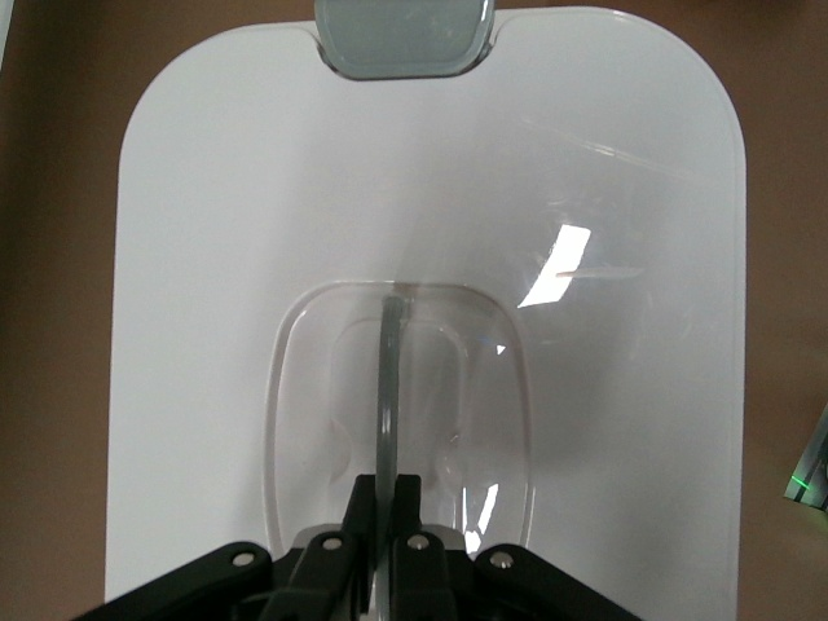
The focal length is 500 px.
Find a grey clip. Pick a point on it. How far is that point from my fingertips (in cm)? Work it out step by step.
Where the fingertips would meet: pixel (386, 505), depth ≈ 16.4 cm
Grey clip: pixel (404, 32), depth ≈ 17.6 cm
Forward = object depth − fingertip depth = 17.6 − 16.4 = 1.2 cm
Right of the fingertips ≈ 0.5 cm
Down from the fingertips ≈ -16.2 cm
Distance = √(forward² + right² + down²) = √(1.2² + 0.5² + (-16.2)²) = 16.3 cm
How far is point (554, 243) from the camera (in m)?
0.177
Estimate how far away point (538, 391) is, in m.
0.178
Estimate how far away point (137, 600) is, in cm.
9.6
